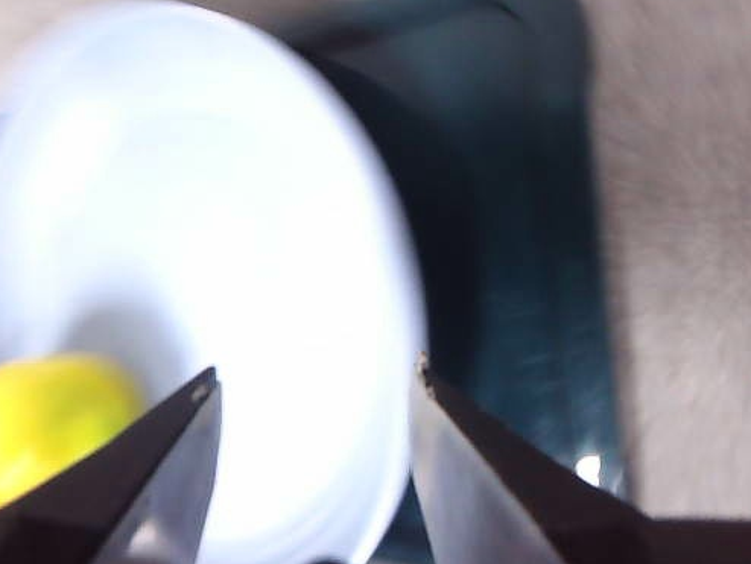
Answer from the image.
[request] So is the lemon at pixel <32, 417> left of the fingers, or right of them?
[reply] Left
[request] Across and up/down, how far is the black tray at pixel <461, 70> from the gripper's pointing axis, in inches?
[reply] 1.5 in right and 2.0 in up
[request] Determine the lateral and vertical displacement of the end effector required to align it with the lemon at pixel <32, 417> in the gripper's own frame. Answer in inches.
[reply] 3.4 in left and 1.9 in down
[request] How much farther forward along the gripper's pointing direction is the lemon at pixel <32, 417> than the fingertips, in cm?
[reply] ~7.1 cm
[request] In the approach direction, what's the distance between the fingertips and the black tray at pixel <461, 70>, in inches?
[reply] ~3.3 in
